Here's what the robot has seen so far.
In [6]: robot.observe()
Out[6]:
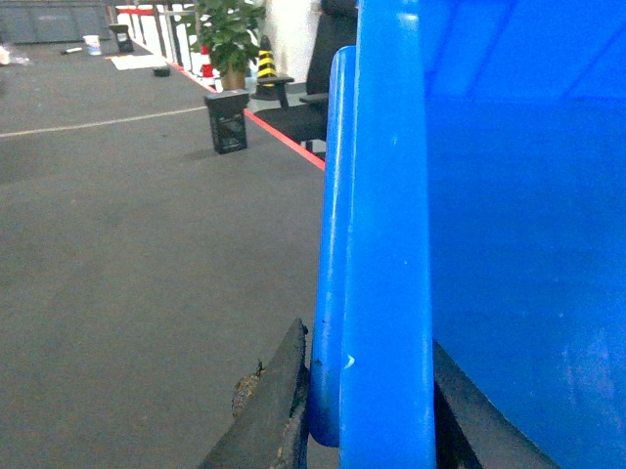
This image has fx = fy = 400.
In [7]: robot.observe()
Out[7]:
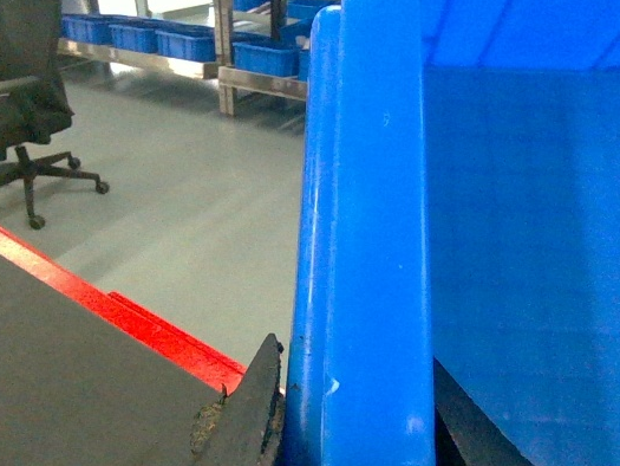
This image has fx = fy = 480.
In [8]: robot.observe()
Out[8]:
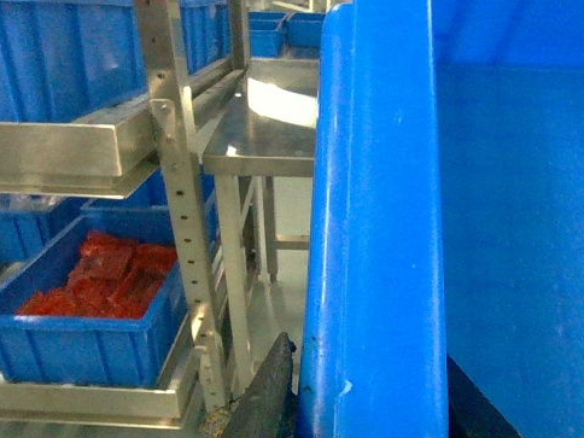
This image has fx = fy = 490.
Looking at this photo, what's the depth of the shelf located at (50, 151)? About 67.1 cm
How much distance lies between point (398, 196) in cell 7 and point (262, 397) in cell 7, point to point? About 4.0 cm
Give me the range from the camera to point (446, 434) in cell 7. About 7.3 cm
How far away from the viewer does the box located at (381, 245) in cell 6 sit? About 7.3 cm
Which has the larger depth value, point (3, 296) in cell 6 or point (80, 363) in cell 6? Point (3, 296) in cell 6
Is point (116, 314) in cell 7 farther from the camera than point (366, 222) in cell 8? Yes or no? Yes
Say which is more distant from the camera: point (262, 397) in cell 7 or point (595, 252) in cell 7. Point (595, 252) in cell 7
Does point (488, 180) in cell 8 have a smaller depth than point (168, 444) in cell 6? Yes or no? Yes
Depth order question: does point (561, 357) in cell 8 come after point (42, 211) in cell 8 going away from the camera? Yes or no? No
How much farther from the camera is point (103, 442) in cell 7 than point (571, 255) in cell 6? 15.9 cm
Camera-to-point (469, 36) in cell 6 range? About 22.0 cm
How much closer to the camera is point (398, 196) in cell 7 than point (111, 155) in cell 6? 89.5 cm
